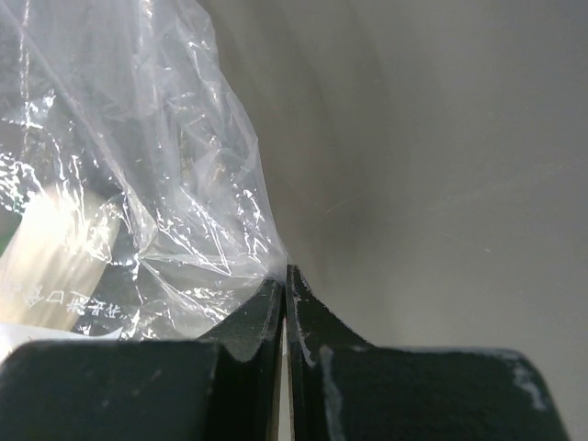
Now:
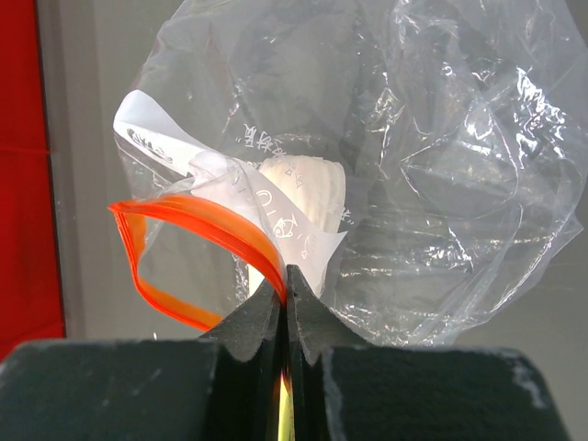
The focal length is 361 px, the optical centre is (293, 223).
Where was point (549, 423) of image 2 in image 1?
on the gripper
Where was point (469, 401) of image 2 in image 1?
on the gripper
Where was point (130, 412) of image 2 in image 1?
on the gripper
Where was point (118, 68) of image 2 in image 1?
out of view
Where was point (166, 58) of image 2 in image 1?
out of view
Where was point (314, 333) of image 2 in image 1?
on the gripper
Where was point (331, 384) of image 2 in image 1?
on the gripper
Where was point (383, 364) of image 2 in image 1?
on the gripper
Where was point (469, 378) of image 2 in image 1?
on the gripper
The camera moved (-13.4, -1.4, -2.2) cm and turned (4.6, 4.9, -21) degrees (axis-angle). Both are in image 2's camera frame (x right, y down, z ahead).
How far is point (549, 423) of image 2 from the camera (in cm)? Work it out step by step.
In image 1: it moves with the camera, so can't triangulate
Depth by eye ≈ 3.0 cm
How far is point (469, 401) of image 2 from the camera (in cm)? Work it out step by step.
In image 1: it moves with the camera, so can't triangulate
Depth by eye ≈ 3.1 cm
